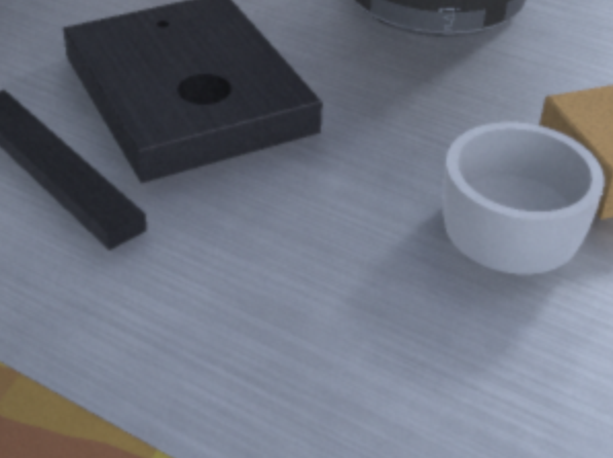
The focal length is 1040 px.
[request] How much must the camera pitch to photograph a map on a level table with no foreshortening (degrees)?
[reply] 48
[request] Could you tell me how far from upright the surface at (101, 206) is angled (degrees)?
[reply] 90
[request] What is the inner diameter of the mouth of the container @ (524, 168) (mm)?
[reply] 39
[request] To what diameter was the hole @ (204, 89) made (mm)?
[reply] 18
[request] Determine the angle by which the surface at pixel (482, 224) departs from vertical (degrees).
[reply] 2
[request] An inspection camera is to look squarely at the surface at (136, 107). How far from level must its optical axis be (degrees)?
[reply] 90
